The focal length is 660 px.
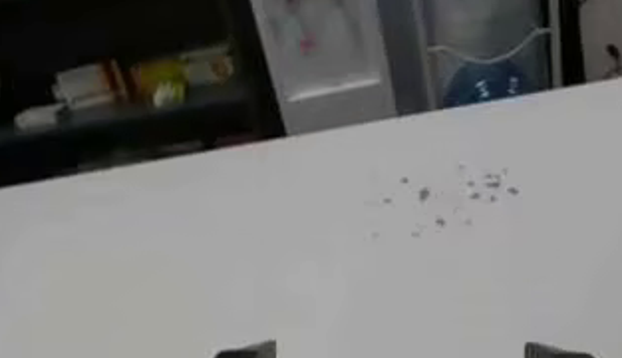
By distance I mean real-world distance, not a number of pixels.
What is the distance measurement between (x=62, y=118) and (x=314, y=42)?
80.2 cm

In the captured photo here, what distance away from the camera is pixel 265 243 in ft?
1.687

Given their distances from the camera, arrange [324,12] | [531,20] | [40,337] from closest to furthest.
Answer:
[40,337] < [324,12] < [531,20]

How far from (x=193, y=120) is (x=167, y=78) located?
0.179 meters

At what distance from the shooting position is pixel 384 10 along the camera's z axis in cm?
193.8

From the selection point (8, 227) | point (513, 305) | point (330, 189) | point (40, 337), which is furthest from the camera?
point (8, 227)

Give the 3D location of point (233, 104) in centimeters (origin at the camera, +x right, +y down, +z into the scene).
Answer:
(-20.6, -20.1, 182.0)

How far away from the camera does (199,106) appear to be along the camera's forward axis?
1811mm

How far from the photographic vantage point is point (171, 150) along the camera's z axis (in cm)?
214.3

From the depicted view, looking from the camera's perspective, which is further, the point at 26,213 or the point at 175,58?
the point at 175,58

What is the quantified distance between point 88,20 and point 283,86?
0.717 metres

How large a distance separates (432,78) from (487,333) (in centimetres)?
155.4

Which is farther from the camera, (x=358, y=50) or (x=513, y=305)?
(x=358, y=50)

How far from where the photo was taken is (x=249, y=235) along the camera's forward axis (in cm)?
52.8

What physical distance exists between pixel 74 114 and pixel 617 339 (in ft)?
6.119

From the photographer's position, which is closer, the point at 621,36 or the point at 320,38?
the point at 320,38

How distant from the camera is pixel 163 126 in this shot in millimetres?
2114

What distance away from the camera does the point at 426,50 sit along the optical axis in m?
1.855

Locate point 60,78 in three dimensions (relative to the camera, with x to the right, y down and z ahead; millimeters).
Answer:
(-726, -291, 1991)

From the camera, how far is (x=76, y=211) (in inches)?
25.11

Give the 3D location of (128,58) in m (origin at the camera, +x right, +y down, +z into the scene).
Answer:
(-0.554, -0.366, 2.075)

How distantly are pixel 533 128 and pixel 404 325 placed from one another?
0.258 meters

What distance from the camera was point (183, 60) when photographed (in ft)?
6.426
